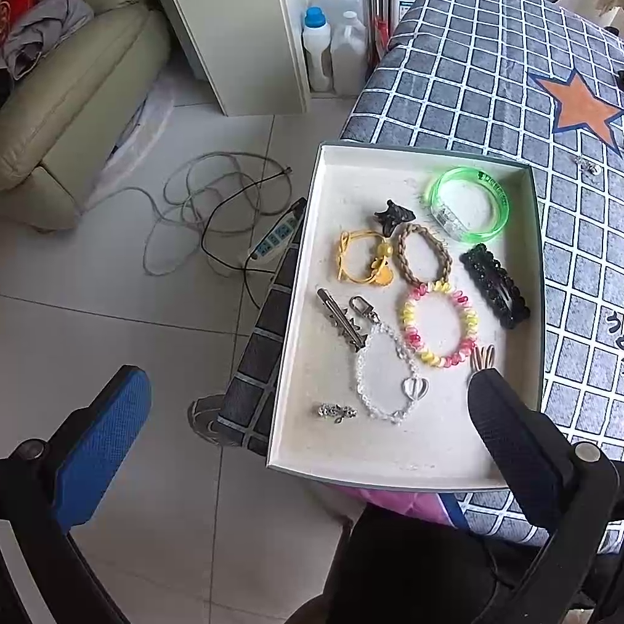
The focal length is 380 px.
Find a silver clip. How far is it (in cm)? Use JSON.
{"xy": [339, 316], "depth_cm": 32.2}
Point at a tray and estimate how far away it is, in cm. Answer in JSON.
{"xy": [434, 452], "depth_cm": 27.8}
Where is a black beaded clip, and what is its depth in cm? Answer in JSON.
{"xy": [496, 285], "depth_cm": 31.3}
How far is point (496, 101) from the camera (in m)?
0.397
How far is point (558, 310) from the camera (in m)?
0.306
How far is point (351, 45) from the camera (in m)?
0.975
